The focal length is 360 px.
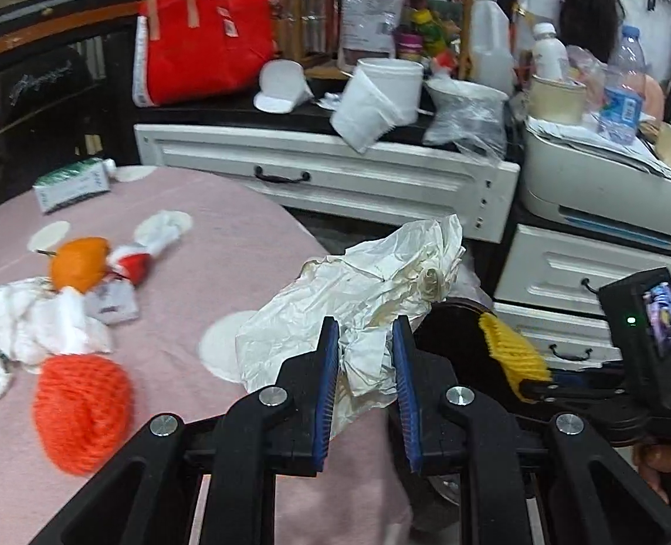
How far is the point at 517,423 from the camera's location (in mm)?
66

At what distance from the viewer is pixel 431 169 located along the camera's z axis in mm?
521

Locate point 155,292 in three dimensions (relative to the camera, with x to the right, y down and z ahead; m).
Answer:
(-0.159, 0.020, 0.291)

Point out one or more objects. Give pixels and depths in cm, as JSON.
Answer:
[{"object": "orange", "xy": [78, 262], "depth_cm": 25.0}]

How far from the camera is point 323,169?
58.2 cm

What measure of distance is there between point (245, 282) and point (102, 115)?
1.279 meters

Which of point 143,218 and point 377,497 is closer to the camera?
point 377,497

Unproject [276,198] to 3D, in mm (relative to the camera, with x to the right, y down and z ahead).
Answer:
(-110, -134, 650)

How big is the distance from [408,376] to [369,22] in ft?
2.351

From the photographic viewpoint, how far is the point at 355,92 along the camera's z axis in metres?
0.482

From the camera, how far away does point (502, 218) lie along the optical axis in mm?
528

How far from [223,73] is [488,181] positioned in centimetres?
50.2

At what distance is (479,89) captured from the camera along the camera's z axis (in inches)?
18.51

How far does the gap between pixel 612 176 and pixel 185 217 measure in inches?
22.57

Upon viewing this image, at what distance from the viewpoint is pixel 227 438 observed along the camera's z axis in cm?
6.6

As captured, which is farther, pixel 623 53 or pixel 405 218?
pixel 405 218

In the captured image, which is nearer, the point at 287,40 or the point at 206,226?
the point at 206,226

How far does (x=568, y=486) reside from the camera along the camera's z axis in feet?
0.157
